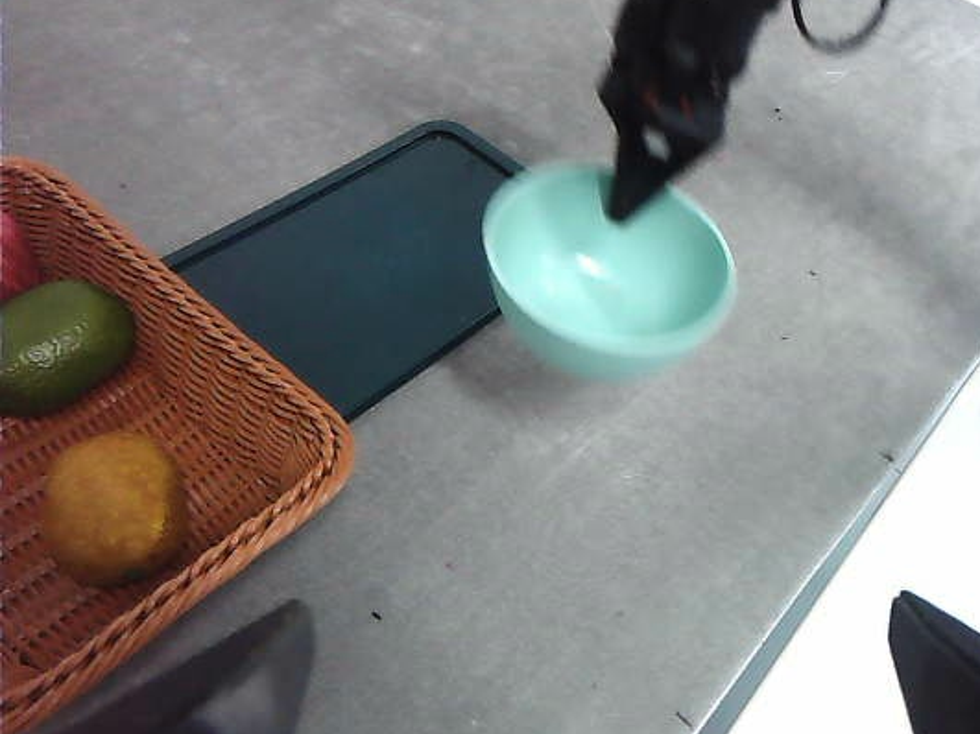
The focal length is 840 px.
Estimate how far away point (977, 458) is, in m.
0.538
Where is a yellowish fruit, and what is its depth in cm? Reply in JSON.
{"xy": [117, 506], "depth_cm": 36.6}
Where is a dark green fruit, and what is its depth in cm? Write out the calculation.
Position in the image: (59, 343)
Edge pixels: (68, 279), (68, 404)
Span in pixels = 404 - 279 = 125 px
Actual span ≈ 6.3 cm
Distance from the camera = focal length × actual span / span in pixels = 840 × 6.3 / 125 = 42.3 cm
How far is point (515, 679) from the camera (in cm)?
40.7
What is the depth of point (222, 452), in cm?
44.0
